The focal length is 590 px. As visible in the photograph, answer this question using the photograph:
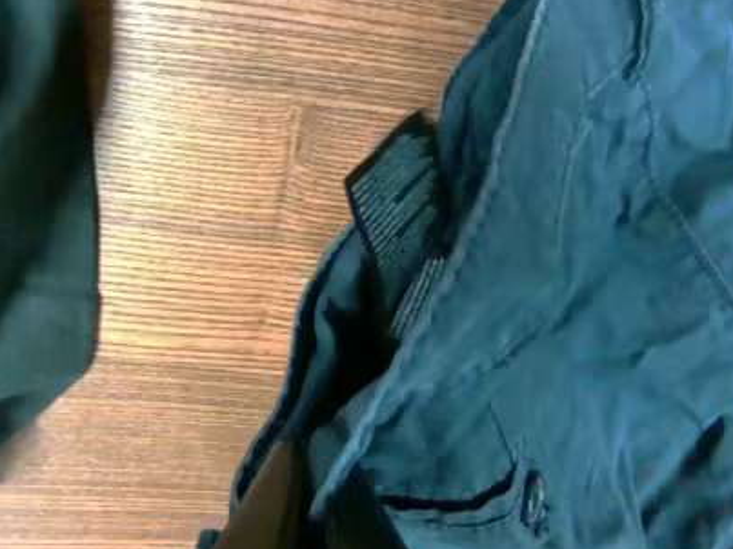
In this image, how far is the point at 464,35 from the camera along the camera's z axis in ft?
0.656

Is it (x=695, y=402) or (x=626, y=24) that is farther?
(x=695, y=402)

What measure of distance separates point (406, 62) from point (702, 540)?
26.7 cm

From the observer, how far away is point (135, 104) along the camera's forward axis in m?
0.185

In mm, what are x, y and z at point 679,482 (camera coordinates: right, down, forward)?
(147, 98, 292)

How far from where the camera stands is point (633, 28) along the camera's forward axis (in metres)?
0.221

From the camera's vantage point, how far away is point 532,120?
222 millimetres

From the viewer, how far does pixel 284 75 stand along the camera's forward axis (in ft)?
0.629

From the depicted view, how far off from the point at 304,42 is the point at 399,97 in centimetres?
3.7

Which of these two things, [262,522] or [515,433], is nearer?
[262,522]

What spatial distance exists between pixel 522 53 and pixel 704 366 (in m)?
0.166

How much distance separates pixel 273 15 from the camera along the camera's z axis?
18.5 cm

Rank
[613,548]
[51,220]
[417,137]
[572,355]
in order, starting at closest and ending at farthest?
[51,220]
[417,137]
[572,355]
[613,548]

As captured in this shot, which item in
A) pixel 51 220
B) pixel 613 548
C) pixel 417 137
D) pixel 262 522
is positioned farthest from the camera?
pixel 613 548

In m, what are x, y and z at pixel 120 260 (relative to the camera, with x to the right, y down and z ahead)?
(-0.086, -0.005, 0.200)

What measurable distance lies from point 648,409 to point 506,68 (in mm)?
169

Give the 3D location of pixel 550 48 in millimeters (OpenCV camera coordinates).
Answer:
(65, -81, 214)

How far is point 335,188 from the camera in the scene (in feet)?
0.682

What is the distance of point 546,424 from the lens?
26.6 centimetres

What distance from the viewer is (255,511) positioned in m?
0.069

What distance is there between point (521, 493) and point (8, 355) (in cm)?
21.3

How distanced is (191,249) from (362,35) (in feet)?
0.306

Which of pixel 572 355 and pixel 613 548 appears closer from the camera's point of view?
pixel 572 355
